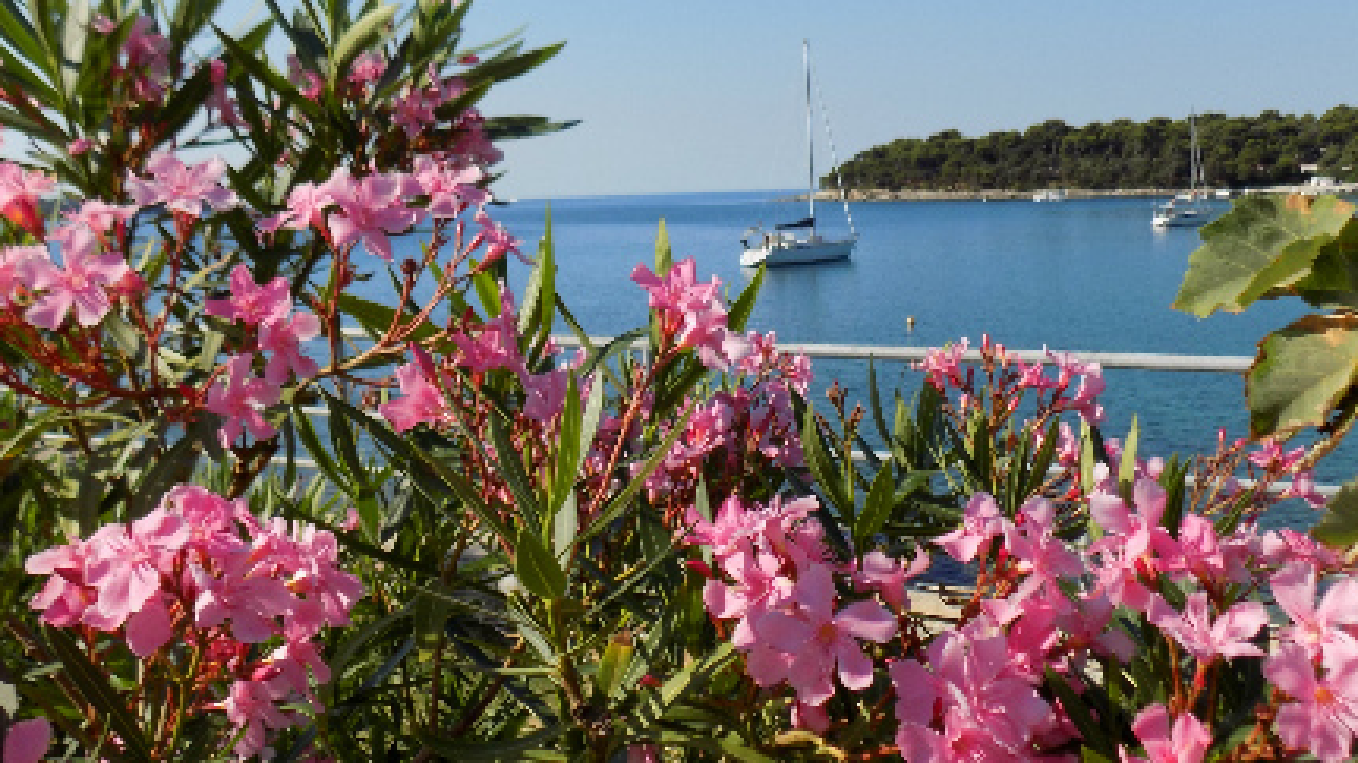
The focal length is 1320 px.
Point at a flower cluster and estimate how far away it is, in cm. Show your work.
Location: (209, 603)
Endpoints: (39, 553), (319, 647)
Apparent span = sqrt((319 - 39)^2 + (647 - 553)^2) = 295 px
Actual span ≈ 14.3 cm
Depth = focal length * actual span / apparent span = 1320 * 14.3 / 295 = 64.0 cm
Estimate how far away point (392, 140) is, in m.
0.719
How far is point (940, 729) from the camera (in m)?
0.622
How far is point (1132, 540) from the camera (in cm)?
62.9
